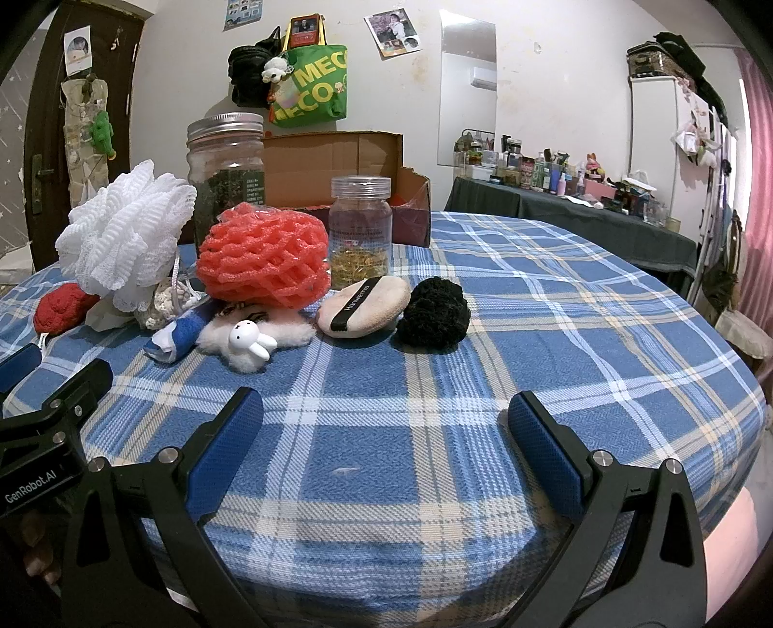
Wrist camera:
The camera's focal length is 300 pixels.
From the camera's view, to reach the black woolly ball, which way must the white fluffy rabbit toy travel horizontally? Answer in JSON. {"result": "right"}
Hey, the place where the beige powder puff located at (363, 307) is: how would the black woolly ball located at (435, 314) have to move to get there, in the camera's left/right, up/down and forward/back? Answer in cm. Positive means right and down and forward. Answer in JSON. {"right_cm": -3.5, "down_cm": -0.3, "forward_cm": 1.3}
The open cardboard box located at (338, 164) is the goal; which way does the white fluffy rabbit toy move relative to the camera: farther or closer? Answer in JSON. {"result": "farther"}
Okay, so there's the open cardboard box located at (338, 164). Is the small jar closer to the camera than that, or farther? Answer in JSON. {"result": "closer"}
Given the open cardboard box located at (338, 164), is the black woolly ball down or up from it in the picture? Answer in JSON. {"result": "down"}
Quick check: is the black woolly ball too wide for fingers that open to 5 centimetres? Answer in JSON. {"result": false}
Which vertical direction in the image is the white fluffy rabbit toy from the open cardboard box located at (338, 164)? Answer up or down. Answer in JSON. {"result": "down"}
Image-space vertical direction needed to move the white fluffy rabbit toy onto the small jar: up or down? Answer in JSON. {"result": "up"}
